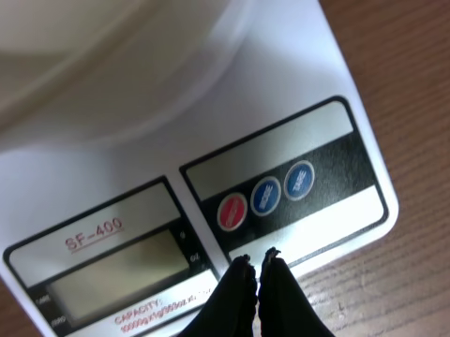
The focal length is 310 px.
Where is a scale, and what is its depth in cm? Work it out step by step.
Location: (113, 226)
Opposite edges: (2, 278), (360, 100)
Size in the image = √((360 − 2)² + (278 − 100)²) = 400 px
True size ≈ 15.1 cm
Distance = focal length × true size ÷ size in the image = 310 × 15.1 ÷ 400 = 11.7 cm
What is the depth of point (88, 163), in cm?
11.1
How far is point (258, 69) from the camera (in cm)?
11.1
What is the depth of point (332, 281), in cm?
13.9
